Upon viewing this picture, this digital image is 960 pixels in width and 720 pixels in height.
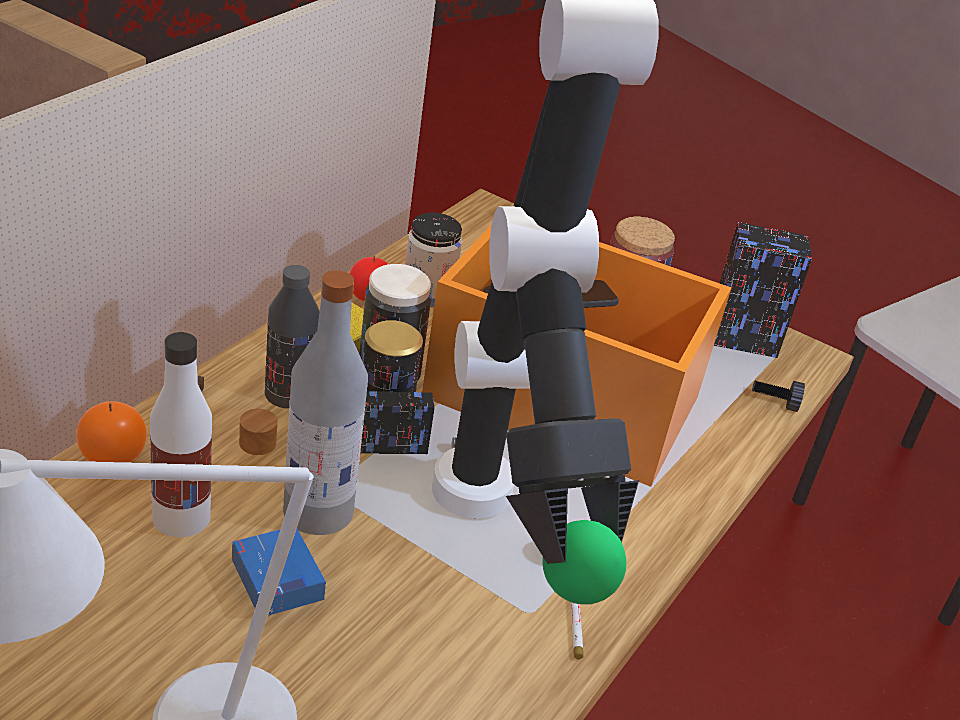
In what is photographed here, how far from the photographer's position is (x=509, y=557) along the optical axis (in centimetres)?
135.6

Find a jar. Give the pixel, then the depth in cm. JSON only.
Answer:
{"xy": [434, 246], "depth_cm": 164.8}

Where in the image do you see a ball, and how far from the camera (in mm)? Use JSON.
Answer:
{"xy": [588, 564], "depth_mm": 977}

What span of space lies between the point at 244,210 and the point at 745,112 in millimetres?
2860

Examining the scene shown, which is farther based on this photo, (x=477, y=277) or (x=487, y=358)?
(x=477, y=277)

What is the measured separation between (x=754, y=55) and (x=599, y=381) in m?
3.304

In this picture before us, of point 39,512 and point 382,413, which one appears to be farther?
point 382,413

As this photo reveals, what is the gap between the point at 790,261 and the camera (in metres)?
1.637

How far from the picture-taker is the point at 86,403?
63.21 inches

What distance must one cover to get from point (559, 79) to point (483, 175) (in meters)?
2.675

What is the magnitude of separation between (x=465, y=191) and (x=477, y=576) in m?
2.324

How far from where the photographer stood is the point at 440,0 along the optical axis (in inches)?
173.29

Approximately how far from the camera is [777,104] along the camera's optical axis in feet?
14.173

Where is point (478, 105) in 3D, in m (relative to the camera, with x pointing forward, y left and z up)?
(3.993, 0.005, 0.801)

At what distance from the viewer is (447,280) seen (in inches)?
57.36

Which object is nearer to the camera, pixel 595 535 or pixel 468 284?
pixel 595 535

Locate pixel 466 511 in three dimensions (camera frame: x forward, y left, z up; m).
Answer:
(1.384, 0.015, -0.165)

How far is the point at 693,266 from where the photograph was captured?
11.126ft

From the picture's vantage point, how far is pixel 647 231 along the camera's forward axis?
1.697m
